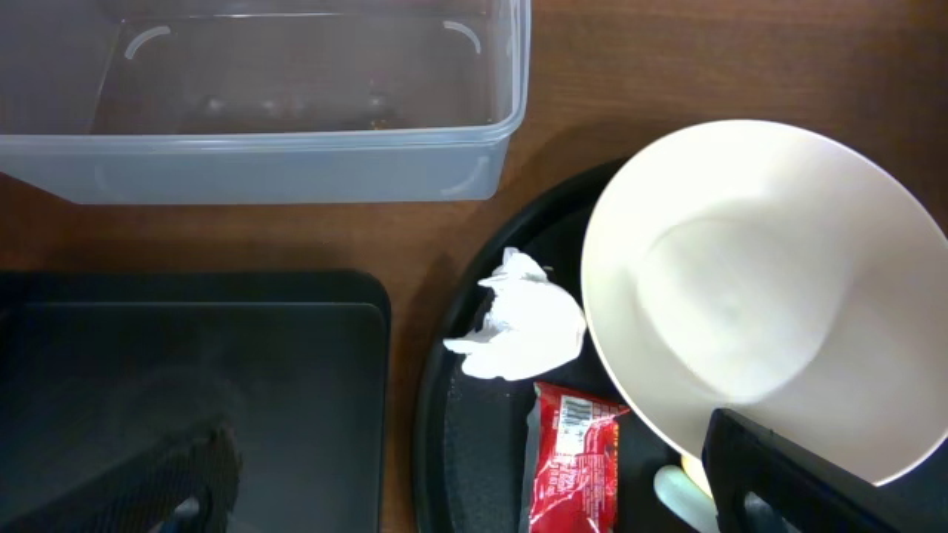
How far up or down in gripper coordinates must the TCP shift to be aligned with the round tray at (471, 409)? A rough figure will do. Down: 12 cm.
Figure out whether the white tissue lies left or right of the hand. Right.
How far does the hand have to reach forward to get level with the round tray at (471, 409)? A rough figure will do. 15 cm.
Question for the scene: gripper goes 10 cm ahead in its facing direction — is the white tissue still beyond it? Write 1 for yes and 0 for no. 1
